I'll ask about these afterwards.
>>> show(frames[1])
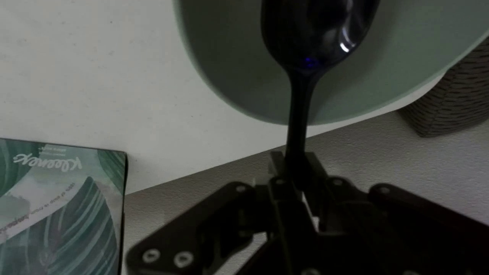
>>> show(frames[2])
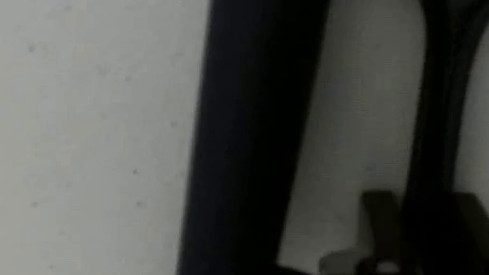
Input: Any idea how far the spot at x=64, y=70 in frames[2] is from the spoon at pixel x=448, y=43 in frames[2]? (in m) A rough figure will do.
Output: Somewhere around 0.08 m.
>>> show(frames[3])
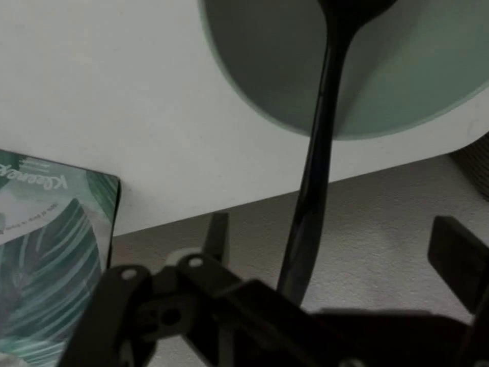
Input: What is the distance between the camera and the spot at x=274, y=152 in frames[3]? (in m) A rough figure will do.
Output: Around 0.30 m.
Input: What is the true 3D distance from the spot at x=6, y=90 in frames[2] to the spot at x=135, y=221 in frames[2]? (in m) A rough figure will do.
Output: roughly 0.04 m
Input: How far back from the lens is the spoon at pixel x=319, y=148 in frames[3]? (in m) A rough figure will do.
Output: 0.17 m.
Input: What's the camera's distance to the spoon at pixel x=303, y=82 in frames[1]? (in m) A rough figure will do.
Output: I'd say 0.15 m.
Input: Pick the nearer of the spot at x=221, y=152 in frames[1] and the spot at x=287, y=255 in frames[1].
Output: The spot at x=287, y=255 in frames[1] is closer.
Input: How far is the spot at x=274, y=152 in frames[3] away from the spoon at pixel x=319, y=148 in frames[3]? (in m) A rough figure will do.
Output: About 0.13 m, straight-line.
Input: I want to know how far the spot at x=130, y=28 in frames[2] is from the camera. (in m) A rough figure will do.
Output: Looks like 0.15 m.
